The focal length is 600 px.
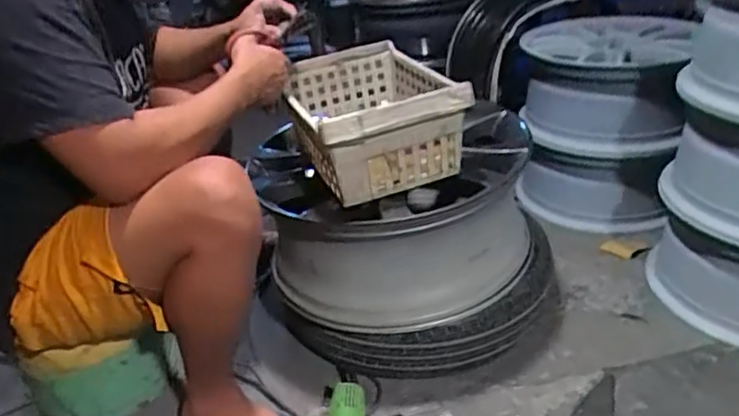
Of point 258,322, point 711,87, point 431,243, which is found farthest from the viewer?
point 258,322

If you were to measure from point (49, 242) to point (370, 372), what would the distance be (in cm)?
57.6

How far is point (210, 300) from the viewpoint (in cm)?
80.3

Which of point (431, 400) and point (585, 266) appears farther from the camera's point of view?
point (585, 266)

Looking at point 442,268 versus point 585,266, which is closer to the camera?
point 442,268

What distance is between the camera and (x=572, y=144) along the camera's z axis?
1.458 metres

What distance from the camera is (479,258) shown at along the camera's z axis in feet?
3.382

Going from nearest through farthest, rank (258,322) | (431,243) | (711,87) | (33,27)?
(33,27) → (431,243) → (711,87) → (258,322)

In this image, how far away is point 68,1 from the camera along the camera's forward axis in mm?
706

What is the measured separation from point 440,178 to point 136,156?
1.571 feet

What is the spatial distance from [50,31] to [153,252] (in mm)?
278

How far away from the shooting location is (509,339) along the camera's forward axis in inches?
43.01

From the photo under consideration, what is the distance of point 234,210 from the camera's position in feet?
2.445

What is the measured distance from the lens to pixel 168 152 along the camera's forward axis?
0.747 metres

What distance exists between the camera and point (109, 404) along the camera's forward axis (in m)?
1.058

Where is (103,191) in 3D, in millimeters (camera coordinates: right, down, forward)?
(-328, -20, 743)

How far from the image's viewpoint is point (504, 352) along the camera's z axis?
1100mm

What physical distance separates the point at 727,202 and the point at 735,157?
0.085 meters

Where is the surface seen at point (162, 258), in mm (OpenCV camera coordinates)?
(-259, 63, 752)

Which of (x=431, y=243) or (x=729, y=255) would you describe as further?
(x=729, y=255)

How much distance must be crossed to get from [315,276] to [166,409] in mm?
383

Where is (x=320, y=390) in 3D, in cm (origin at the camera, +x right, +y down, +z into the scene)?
(-8.9, 33.1, 109.6)

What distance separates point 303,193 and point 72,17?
0.501 metres
